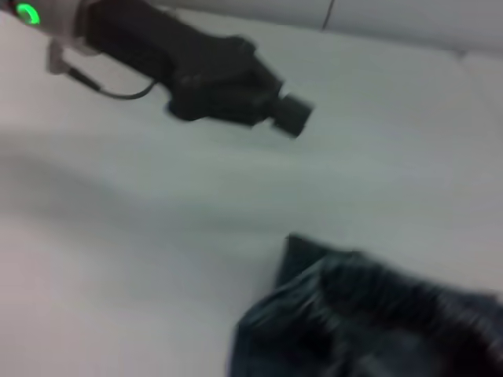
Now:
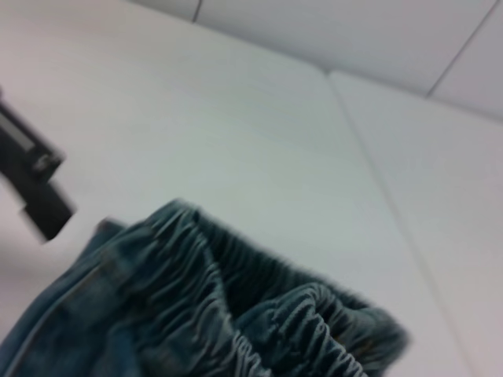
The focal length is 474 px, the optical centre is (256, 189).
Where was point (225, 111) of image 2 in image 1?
[362, 120]
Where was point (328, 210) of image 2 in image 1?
[469, 209]
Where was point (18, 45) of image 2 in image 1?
hidden
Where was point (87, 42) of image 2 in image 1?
hidden
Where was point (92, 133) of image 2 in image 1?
[256, 161]
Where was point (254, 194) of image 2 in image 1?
[396, 200]
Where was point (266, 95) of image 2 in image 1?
[398, 95]
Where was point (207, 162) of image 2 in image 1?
[351, 174]
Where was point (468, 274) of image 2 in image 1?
out of view
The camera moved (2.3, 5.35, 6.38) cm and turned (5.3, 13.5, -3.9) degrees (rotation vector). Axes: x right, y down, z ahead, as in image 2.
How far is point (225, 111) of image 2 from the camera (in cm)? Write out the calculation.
Same point in image 1: (362, 120)
Lens distortion: small
With the camera's turn undone = (362, 120) rotated by (-5.3, -13.5, 3.9) degrees = (251, 169)
Parallax in y = 169 − 111 = 58 px
Pixels from centre = 169 − 189 = -20 px
Depth = (focal length × move down − pixels from centre × move ahead) / parallax = (474 × 5.35 − (-20) × 6.38) / 58 = (2535.9 − (-127.6)) / 58 = 2663.5 / 58 = 45.9 cm
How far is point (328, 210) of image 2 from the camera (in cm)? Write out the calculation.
Same point in image 1: (469, 209)
Lens distortion: small
With the camera's turn undone = (469, 209) rotated by (-5.3, -13.5, 3.9) degrees = (344, 260)
Parallax in y = 260 − 210 = 50 px
Pixels from centre = 260 − 189 = 71 px
Depth = (focal length × move down − pixels from centre × move ahead) / parallax = (474 × 5.35 − 71 × 6.38) / 50 = (2535.9 − 452.98) / 50 = 2082.92 / 50 = 41.7 cm
